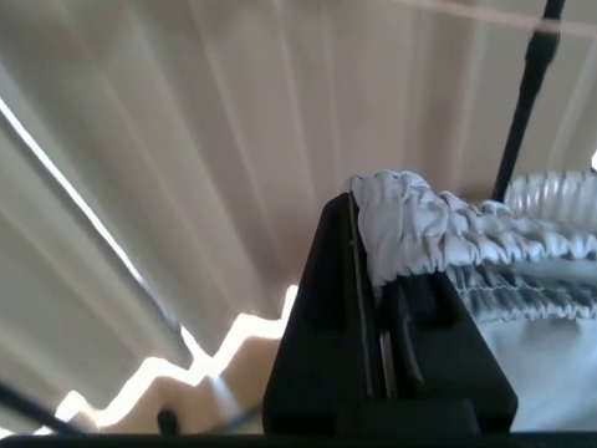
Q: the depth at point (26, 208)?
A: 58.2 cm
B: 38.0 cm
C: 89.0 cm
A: A
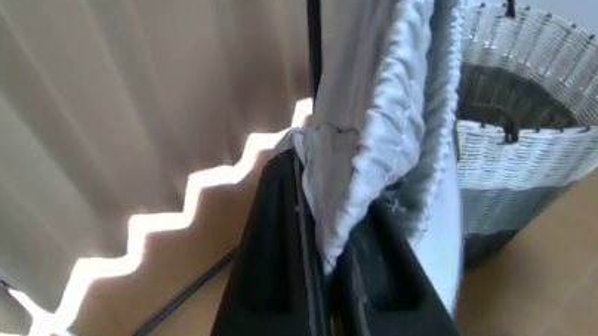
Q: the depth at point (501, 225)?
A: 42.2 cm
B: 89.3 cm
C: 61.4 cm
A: B
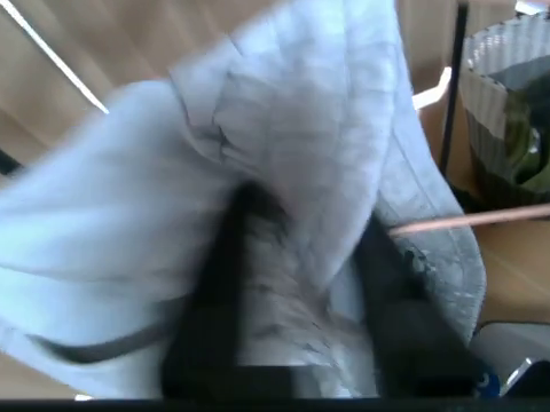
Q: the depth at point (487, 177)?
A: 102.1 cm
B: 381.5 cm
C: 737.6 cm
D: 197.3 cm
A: A
